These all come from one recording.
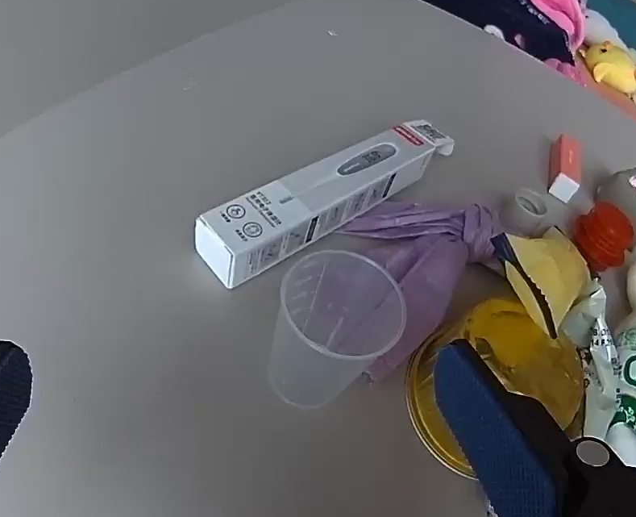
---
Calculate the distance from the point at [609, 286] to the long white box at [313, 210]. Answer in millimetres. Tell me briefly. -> Roughly 212 mm in a straight line.
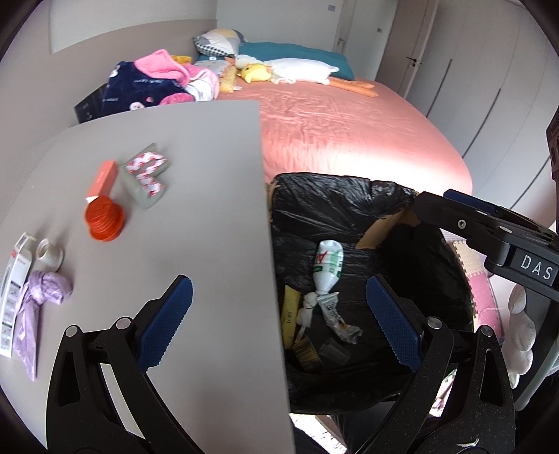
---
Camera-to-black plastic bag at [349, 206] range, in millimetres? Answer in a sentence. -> I'd say 421 mm.
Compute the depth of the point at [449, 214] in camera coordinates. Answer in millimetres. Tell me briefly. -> Close to 95 mm.
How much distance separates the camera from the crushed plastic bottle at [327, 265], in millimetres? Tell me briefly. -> 467 mm.
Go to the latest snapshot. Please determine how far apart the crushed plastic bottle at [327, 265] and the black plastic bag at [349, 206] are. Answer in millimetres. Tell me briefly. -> ~141 mm
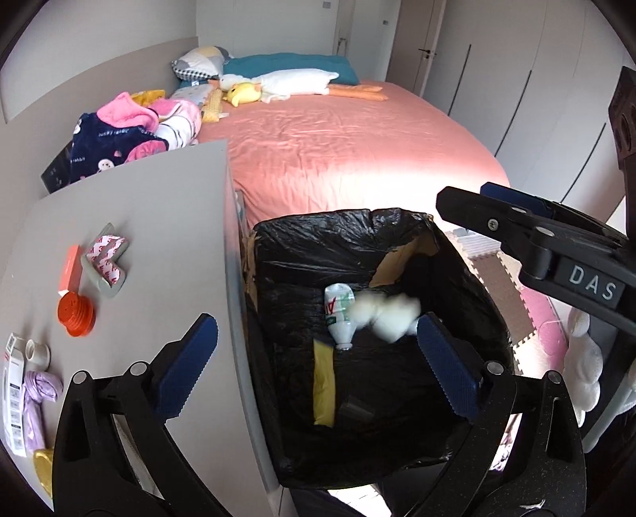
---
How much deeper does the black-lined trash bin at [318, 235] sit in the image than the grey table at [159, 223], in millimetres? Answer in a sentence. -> The black-lined trash bin at [318, 235] is 162 mm farther back.
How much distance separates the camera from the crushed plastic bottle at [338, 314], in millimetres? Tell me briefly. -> Roughly 470 mm.
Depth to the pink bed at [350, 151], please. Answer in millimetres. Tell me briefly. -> 919 mm from the camera.
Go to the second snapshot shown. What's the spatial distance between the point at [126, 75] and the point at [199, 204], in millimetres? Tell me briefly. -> About 525 mm apart.
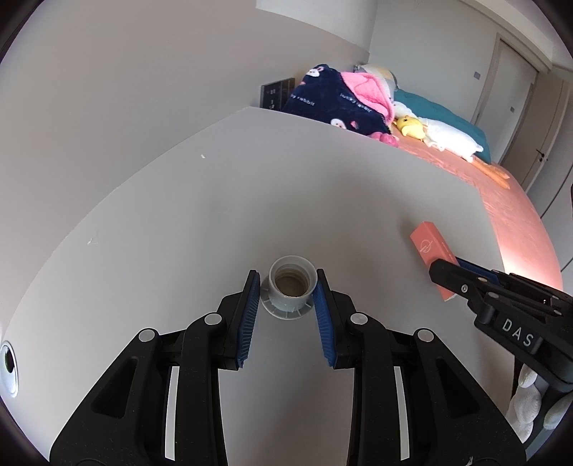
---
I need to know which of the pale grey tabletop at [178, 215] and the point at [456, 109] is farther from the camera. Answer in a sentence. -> The point at [456, 109] is further.
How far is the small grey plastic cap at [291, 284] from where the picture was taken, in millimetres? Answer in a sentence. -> It's 120 mm away.
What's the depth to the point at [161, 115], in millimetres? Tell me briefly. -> 227 mm from the camera.
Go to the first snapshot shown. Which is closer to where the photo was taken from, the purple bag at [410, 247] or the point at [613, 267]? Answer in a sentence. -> The purple bag at [410, 247] is closer to the camera.
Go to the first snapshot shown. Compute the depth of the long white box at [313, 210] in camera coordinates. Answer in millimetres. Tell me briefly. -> 225 mm or so.
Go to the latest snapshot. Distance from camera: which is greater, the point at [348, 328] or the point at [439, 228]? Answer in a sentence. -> It's the point at [439, 228].
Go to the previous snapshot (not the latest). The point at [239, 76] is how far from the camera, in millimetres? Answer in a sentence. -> The camera is 1226 mm from the point at [239, 76].
